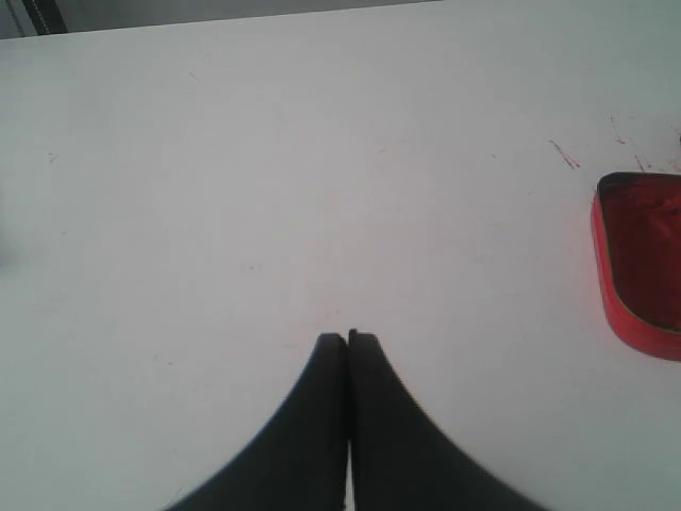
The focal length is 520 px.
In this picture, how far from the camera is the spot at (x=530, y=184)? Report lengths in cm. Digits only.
41.1
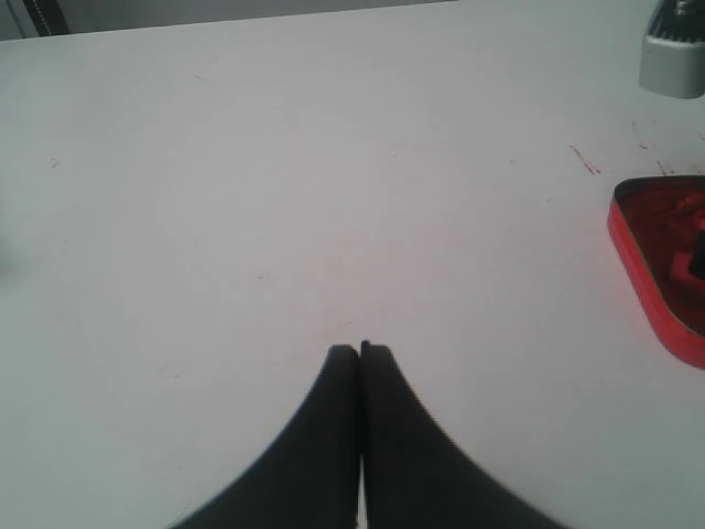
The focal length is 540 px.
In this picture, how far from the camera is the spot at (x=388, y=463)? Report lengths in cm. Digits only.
7.3
